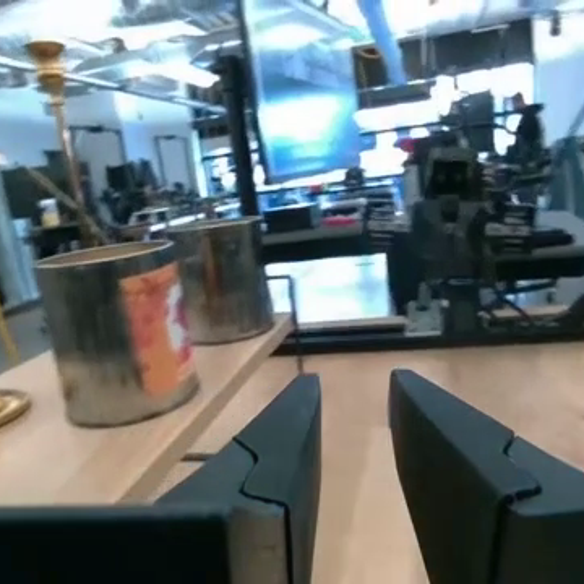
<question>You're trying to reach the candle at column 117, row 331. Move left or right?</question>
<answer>left</answer>
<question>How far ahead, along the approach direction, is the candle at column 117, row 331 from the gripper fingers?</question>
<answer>0.15 m</answer>
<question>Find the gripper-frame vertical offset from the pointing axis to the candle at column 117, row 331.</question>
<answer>0.05 m down</answer>
